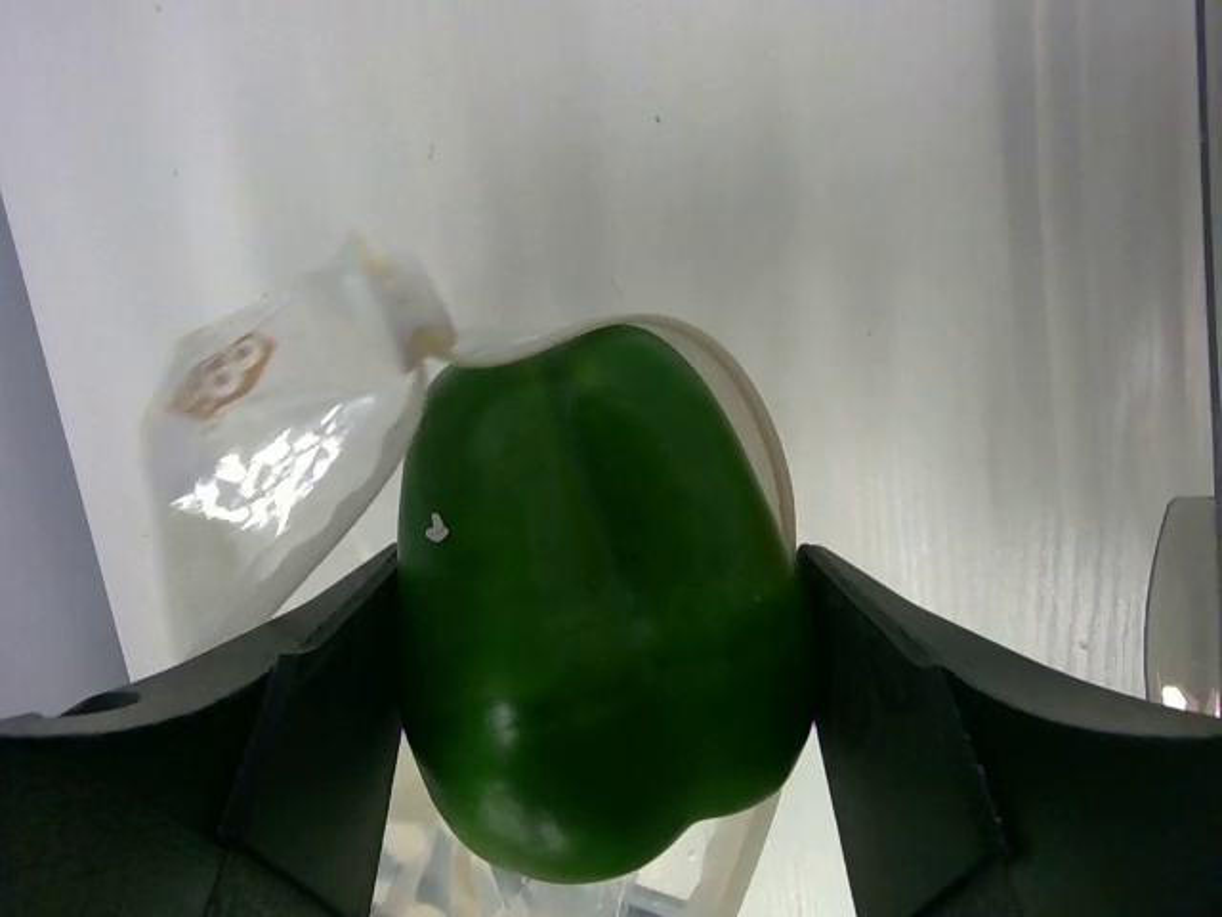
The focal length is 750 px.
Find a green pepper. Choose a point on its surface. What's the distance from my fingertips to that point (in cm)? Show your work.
Where the fingertips would meet: pixel (609, 564), depth ≈ 14.9 cm
Green pepper: pixel (604, 639), depth ≈ 10.5 cm
Forward = object depth − fingertip depth = 10.5 − 14.9 = -4.4 cm
Right of the fingertips ≈ 0.0 cm
Down from the fingertips ≈ 0.5 cm
Straight-line distance = √(forward² + right² + down²) = √((-4.4)² + 0.0² + 0.5²) = 4.4 cm
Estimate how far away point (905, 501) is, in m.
0.283
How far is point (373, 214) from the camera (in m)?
0.389
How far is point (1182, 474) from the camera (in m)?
0.235
